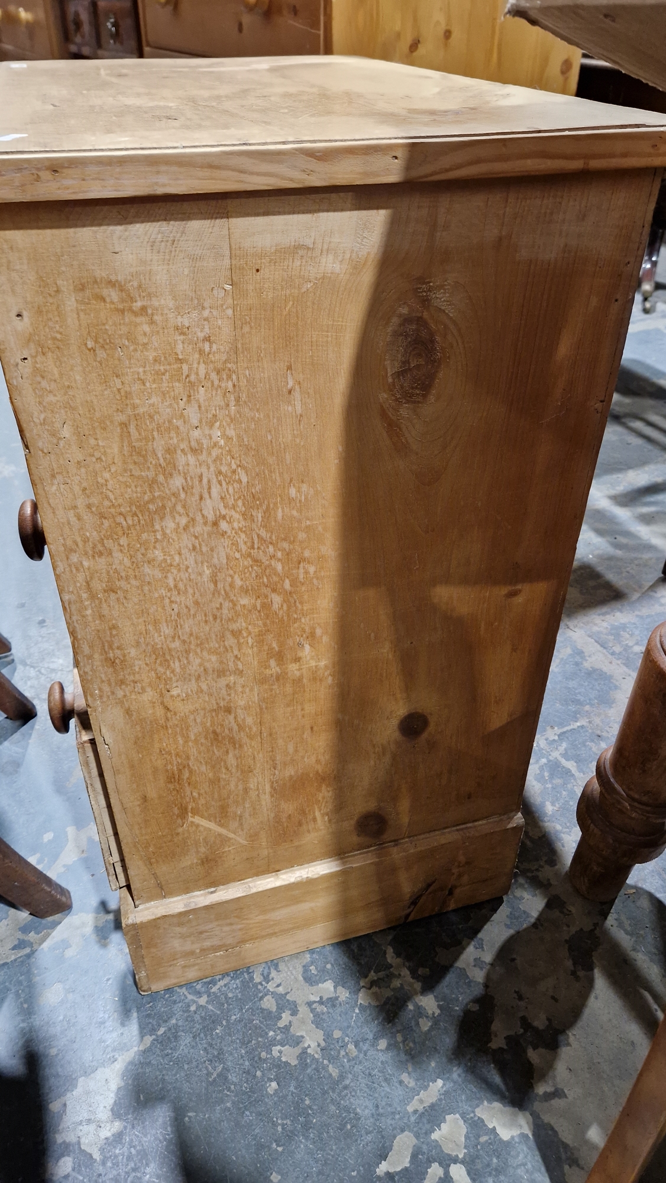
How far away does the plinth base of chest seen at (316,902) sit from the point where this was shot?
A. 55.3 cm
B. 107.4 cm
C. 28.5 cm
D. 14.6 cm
B
